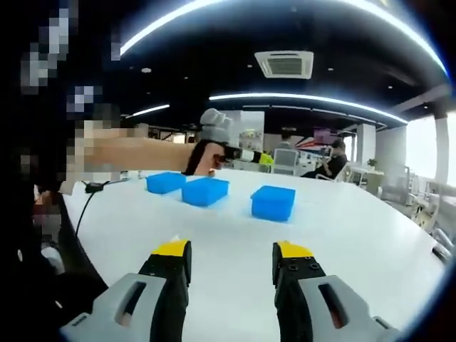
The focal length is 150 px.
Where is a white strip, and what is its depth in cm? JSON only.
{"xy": [165, 106], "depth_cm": 423.7}
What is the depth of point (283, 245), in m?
0.096
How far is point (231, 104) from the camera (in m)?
4.471
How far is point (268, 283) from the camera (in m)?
0.174
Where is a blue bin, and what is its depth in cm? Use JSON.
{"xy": [273, 202], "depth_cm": 38.8}
